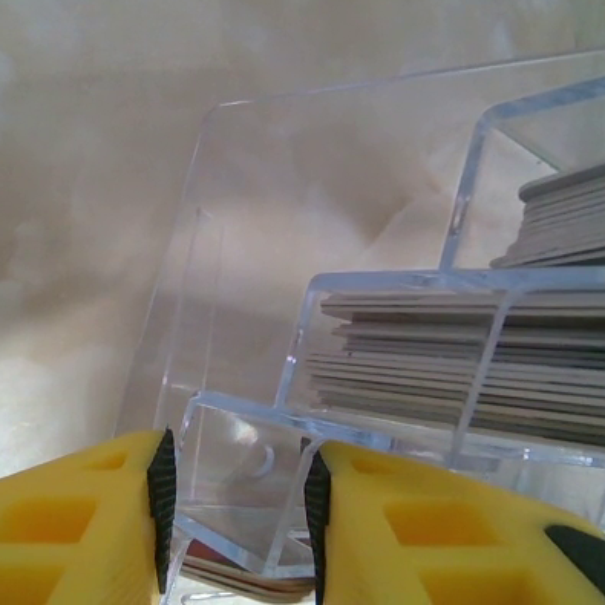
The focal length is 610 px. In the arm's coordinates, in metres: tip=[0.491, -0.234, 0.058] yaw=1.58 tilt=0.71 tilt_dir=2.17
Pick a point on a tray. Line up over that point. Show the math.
Tray: pixel (202, 251)
Spot straight below the gripper: (130, 393)
Offset right in the picture ~ 0.017 m
Offset up in the picture ~ 0.029 m
Picture right, in the arm's axes = (cos(yaw), sin(yaw)) = (cos(1.58), sin(1.58)) = (-0.009, 1.000)
Picture up, in the arm's axes = (-sin(yaw), cos(yaw)) = (-1.000, -0.009)
Move = offset right * picture right + offset up * picture up = 0.017 * (-0.009, 1.000) + 0.029 * (-1.000, -0.009) = (-0.029, 0.017) m
Target = tip + move = (0.491, -0.234) + (-0.029, 0.017) = (0.462, -0.217) m
Length of the move = sqrt((-0.029)**2 + 0.017**2) = 0.034 m
Already lined up (within 0.02 m)? 0.034 >= 0.02, so no
